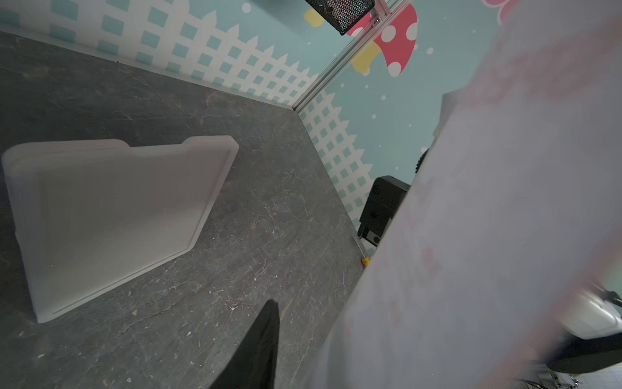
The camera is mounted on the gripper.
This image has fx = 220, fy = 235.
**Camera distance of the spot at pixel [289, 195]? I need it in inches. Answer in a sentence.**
The spot at pixel [289, 195] sits 24.7 in from the camera.

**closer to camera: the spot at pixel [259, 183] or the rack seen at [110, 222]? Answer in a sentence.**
Comparing how far the spot at pixel [259, 183] and the rack seen at [110, 222] are from the camera, the nearer is the rack seen at [110, 222].

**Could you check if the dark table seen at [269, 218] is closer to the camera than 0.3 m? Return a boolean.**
False

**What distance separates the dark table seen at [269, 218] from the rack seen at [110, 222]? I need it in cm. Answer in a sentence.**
As the crow flies, the dark table seen at [269, 218] to the rack seen at [110, 222] is 33.6 cm.

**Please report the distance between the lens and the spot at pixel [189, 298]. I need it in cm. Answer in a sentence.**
In this image, the depth of the spot at pixel [189, 298] is roughly 33.8 cm.

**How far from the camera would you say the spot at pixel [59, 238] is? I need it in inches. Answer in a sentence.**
From the viewpoint of this photo, the spot at pixel [59, 238] is 7.3 in away.

